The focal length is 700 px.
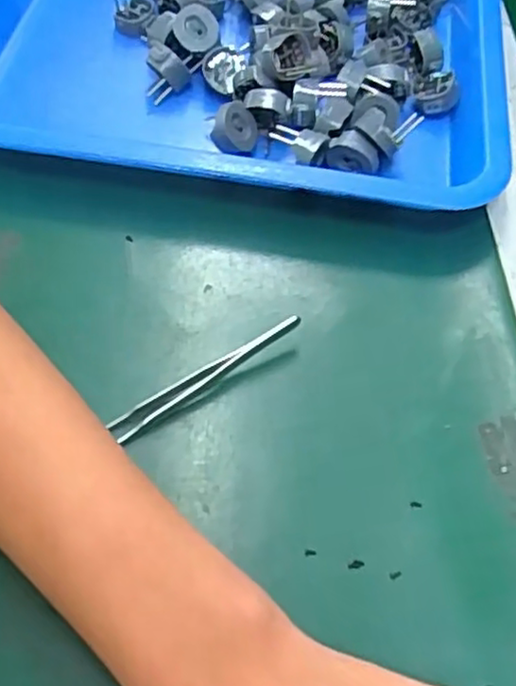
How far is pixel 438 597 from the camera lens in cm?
27.8

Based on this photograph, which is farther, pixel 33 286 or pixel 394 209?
pixel 394 209

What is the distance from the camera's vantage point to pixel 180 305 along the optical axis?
1.110 ft

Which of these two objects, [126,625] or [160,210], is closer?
[126,625]

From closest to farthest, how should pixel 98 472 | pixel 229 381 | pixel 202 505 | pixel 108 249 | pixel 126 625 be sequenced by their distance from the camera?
pixel 126 625 → pixel 98 472 → pixel 202 505 → pixel 229 381 → pixel 108 249

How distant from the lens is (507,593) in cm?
27.8

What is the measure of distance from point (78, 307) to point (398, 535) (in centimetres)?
17.4

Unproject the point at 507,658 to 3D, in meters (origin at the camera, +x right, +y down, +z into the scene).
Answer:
(0.088, 0.112, 0.269)

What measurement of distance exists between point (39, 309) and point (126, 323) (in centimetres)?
4.3

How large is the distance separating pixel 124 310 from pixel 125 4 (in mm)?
227

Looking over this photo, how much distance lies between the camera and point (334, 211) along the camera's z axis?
0.38 metres

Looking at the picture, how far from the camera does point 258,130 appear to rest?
38.3cm

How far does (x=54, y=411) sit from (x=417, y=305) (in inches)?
7.03

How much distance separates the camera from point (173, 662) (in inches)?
8.88

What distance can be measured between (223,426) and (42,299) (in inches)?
4.29

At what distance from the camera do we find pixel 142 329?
32.9 centimetres

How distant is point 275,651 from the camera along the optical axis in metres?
0.23

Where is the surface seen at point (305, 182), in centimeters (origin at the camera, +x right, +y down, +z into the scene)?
(2.3, -7.9, 33.7)

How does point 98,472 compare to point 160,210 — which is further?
point 160,210

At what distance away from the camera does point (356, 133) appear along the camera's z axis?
14.41 inches

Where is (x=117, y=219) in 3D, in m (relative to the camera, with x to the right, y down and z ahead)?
(-0.076, -0.067, 0.368)

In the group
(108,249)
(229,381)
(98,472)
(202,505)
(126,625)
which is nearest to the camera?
(126,625)

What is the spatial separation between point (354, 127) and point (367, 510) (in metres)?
0.20
